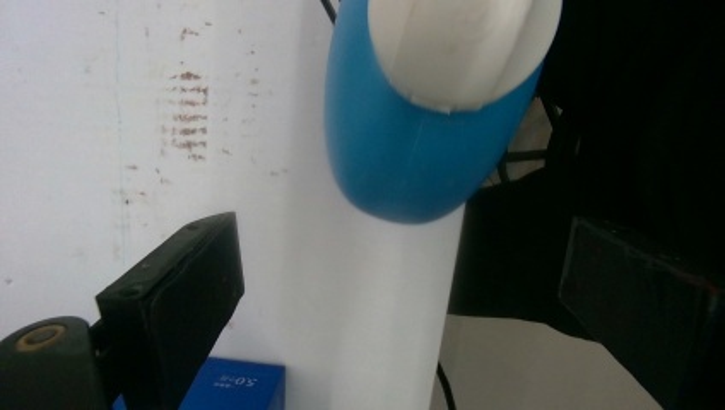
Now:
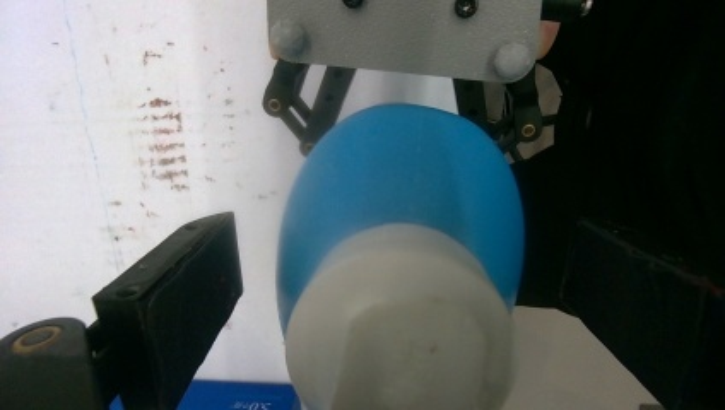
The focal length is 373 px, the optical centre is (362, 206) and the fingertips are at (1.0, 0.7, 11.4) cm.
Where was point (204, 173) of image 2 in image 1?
[221, 146]
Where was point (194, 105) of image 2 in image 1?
[221, 81]
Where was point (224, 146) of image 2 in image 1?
[245, 122]
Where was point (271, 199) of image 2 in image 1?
[282, 176]
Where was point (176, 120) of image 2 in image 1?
[203, 94]
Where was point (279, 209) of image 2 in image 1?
[289, 187]
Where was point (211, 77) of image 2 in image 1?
[241, 58]
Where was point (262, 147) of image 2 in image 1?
[280, 127]
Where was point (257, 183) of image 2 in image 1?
[270, 160]
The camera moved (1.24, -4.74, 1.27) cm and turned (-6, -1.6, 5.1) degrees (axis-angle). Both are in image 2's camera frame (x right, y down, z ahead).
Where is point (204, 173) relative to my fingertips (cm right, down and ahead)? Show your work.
In image 1: (221, 146)
Lens distortion: small
Corrected for the turn = (221, 146) rotated by (6, 1.6, -5.1) degrees = (223, 119)
Parallax in y = 119 - 173 = -54 px
Pixels from centre = 119 - 206 = -87 px
Depth = (focal length · move down - pixels from centre · move ahead) / parallax = (373 · (-4.74) - (-87) · 1.27) / (-54) = (-1768.02 - (-110.49)) / (-54) = -1657.53 / (-54) = 30.7 cm
Right of the camera = (x - centre x) · depth / focal length = (204 - 362) · 30.7 / 373 = -13.0 cm
Down from the camera = (y - centre y) · depth / focal length = (173 - 206) · 30.7 / 373 = -2.7 cm
From the fingertips = (right, down, depth) - fingertips = (-13.0, -2.7, 30.7) - (1.0, 0.7, 11.4) = (-14.0, -3.4, 19.3) cm
Between the fingers? no
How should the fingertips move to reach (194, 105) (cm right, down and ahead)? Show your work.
In image 1: (221, 81)
Lens distortion: small
Corrected for the turn = (221, 81) rotated by (6, 1.6, -5.1) degrees = (215, 51)
Parallax in y = 51 - 105 = -54 px
Pixels from centre = 51 - 206 = -155 px
Depth = (focal length · move down - pixels from centre · move ahead) / parallax = (373 · (-4.74) - (-155) · 1.27) / (-54) = (-1768.02 - (-196.85)) / (-54) = -1571.17 / (-54) = 29.1 cm
Right of the camera ≈ -13.3 cm
Down from the camera ≈ -8.0 cm
From the fingertips = (right, down, depth) - fingertips = (-13.3, -8.0, 29.1) - (1.0, 0.7, 11.4) = (-14.3, -8.7, 17.7) cm
Between the fingers? no
